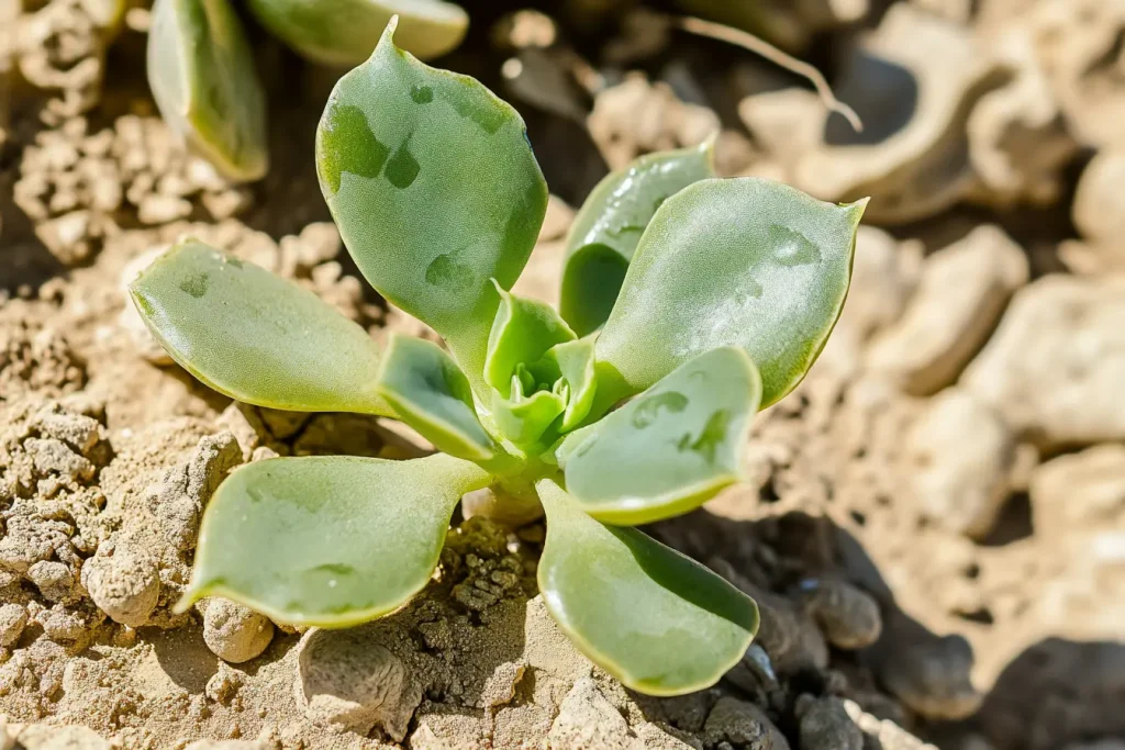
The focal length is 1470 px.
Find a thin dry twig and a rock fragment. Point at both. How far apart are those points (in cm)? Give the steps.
Thin dry twig: pixel (775, 58), depth ≈ 18.9 cm
Rock fragment: pixel (950, 311), depth ≈ 19.2 cm
Offset in the image plane ≈ 4.0 cm
Depth offset = 19.2 - 18.9 = 0.3 cm
Distance = √(offset in the image plane² + depth offset²) = √(4.0² + 0.3²) = 4.0 cm
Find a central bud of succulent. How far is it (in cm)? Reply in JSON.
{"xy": [535, 372], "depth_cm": 14.3}
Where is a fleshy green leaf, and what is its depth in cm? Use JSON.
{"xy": [431, 192], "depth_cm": 13.9}
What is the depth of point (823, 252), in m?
0.132
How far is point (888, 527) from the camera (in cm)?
18.0
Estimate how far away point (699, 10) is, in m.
0.201
